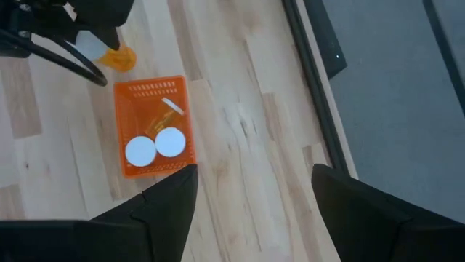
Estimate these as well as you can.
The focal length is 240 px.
Operator: What is the lateral distance, with direction, from the gripper tips to the white cap at (141, 151)? Give it in inches. A rough figure will do. Say it as you would aloud.
Robot: Left six inches.
Operator: What is the lateral distance, with direction, from the gripper tips to the orange basket at (139, 94)? Give it in inches. A rough figure will do. Say it as you would aloud.
Robot: Left seven inches.
Operator: Along the gripper's pointing direction, how far is the fingertip plane from the white cap at (141, 151)? Give it in inches. A rough figure will do. Say it as you would aloud.
Robot: Nine inches.
Operator: Teleop check — nudging the hand 8.6 inches forward, would it still be short of the orange basket at (139, 94)? Answer yes or no.
Robot: Yes.
